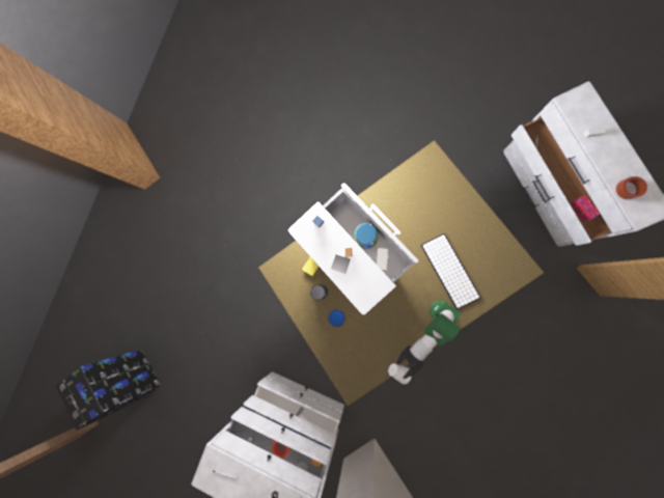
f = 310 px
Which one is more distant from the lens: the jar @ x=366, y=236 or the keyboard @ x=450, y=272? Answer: The keyboard.
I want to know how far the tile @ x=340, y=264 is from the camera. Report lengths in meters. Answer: About 1.16 m.
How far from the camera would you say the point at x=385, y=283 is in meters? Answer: About 1.14 m.
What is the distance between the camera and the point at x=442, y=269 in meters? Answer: About 1.55 m.
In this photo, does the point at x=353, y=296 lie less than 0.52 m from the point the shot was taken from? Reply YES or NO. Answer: NO.
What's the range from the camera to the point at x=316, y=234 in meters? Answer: About 1.19 m.
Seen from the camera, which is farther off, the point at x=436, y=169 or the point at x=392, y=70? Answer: The point at x=392, y=70.
